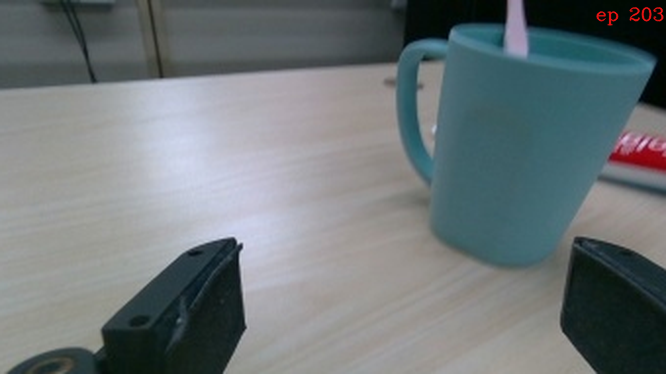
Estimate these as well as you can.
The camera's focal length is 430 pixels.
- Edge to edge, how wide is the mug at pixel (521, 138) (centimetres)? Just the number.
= 11.4
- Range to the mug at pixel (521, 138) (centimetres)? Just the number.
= 17.4
